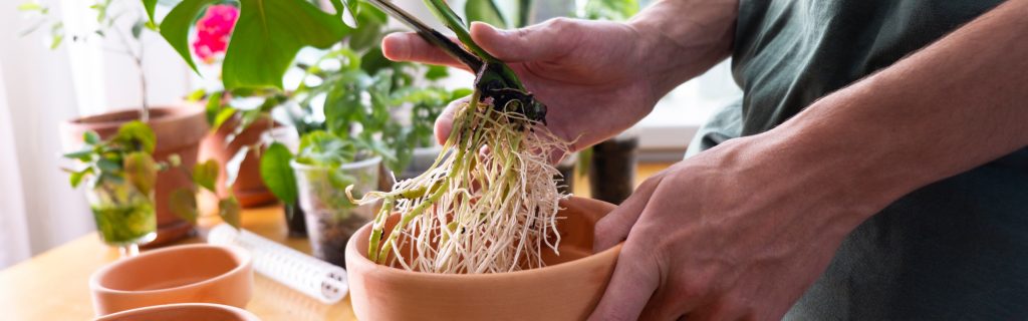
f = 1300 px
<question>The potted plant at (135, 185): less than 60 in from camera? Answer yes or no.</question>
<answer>yes</answer>
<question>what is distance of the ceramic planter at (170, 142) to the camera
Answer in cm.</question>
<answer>130.4 cm</answer>
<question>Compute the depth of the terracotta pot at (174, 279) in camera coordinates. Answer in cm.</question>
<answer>100.8 cm</answer>
